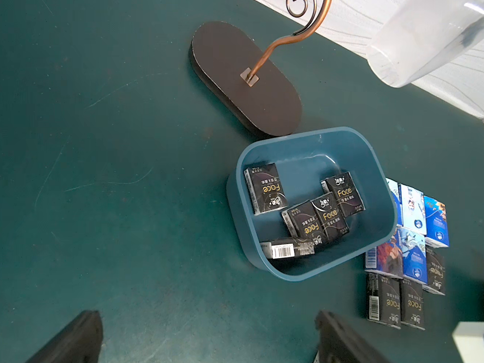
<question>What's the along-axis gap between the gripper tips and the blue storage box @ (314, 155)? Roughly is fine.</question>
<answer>Approximately 32 centimetres.</answer>
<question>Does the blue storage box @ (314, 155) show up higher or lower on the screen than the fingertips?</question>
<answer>Higher.</answer>
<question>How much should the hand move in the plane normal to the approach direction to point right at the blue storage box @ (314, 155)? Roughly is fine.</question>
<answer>Right 17 centimetres, down 5 centimetres.</answer>
